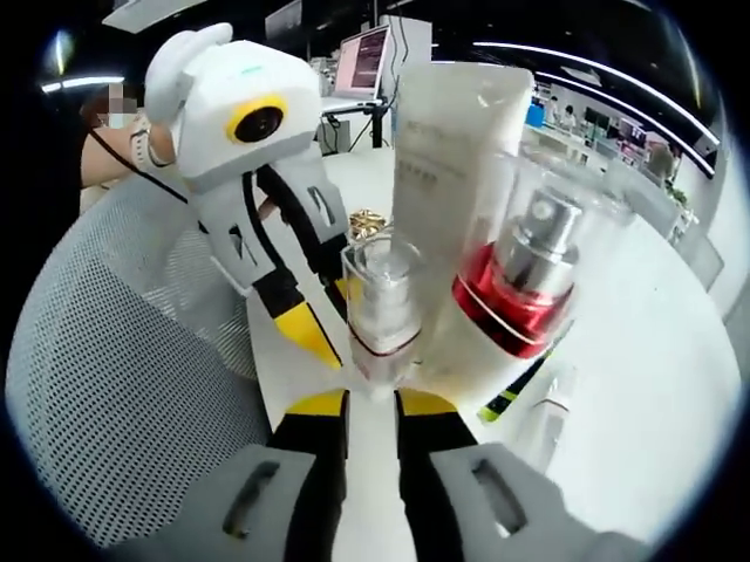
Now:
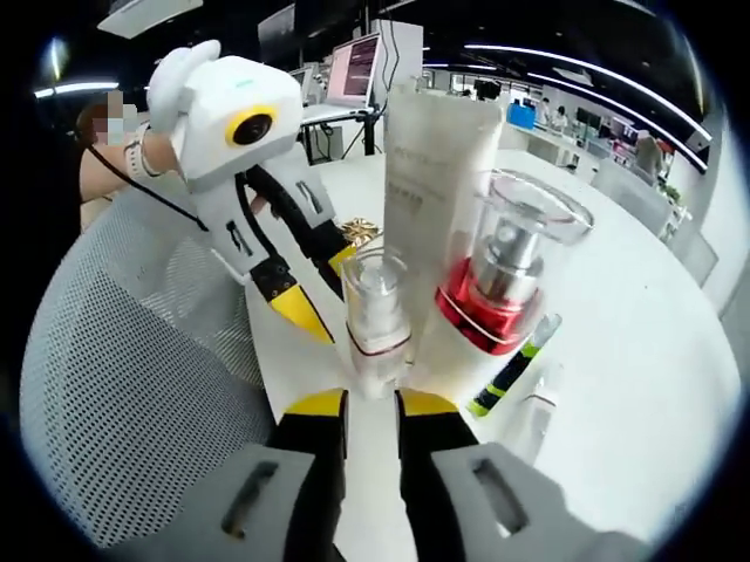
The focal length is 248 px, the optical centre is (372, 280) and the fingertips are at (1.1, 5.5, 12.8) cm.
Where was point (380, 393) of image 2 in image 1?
[385, 395]
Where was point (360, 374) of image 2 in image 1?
[364, 375]
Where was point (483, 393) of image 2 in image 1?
[496, 398]
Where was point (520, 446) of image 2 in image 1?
[532, 454]
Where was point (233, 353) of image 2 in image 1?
[234, 347]
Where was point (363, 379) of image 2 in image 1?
[368, 380]
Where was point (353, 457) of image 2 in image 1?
[354, 457]
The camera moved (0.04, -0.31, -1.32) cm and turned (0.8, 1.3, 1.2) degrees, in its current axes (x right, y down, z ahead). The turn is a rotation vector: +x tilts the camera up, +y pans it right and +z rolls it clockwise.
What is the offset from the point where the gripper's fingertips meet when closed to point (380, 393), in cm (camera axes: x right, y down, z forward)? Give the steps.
Match in image 1: (385, 395)
Lens distortion: small
With the camera's turn undone = (385, 395) rotated by (-0.8, -1.3, -1.2) degrees = (382, 399)
Parallax in y = 399 - 393 = 6 px, too small to triangulate
Depth ≈ 16.2 cm
Right of the camera ≈ 0.5 cm
Down from the camera ≈ 8.0 cm
From the fingertips = (right, down, depth) - fingertips = (0.5, 8.0, 16.2) - (1.1, 5.5, 12.8) = (-0.6, 2.5, 3.4) cm
If I closed now, would that point be between the fingertips? no
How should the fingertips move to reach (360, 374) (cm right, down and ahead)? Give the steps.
Match in image 1: (364, 375)
Lens distortion: small
With the camera's turn undone = (364, 375) rotated by (-0.8, -1.3, -1.2) degrees = (360, 379)
Parallax in y = 379 - 374 = 5 px, too small to triangulate
Depth ≈ 14.1 cm
Right of the camera ≈ -0.7 cm
Down from the camera ≈ 5.6 cm
From the fingertips = (right, down, depth) - fingertips = (-0.7, 5.6, 14.1) - (1.1, 5.5, 12.8) = (-1.8, 0.1, 1.3) cm
If I closed now, would that point be between the fingertips? maybe
